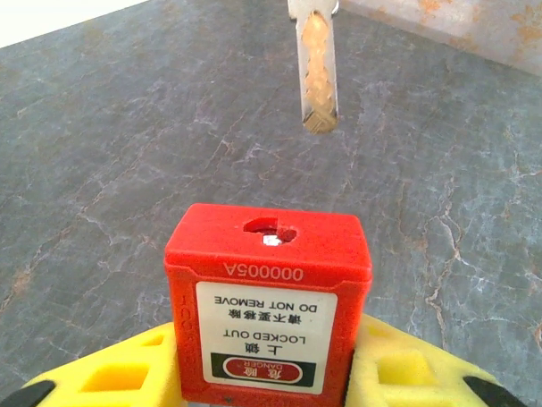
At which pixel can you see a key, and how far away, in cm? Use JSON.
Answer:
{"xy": [317, 73], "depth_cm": 7.0}

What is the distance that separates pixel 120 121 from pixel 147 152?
6.0 centimetres

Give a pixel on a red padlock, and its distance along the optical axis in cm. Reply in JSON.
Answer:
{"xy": [269, 296], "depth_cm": 6.6}

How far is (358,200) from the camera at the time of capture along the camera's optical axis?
29.5 cm

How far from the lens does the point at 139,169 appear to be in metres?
0.31

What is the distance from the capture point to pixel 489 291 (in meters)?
0.24

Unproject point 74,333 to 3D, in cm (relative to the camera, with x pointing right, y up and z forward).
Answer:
(-12.1, -8.0, 21.1)

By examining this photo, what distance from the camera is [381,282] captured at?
246 millimetres

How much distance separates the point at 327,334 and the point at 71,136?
34.4cm

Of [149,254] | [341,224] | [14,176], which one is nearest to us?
[341,224]

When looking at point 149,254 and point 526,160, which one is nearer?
point 149,254

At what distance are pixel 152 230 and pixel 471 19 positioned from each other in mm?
527

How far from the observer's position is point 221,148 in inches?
12.96

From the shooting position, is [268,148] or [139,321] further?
[268,148]

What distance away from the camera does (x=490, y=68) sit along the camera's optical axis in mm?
457

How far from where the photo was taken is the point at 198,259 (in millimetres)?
65

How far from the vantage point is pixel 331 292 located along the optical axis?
0.07 metres

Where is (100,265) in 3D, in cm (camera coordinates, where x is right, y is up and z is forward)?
(-12.0, -4.3, 24.3)

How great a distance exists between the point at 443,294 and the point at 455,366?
0.20 metres
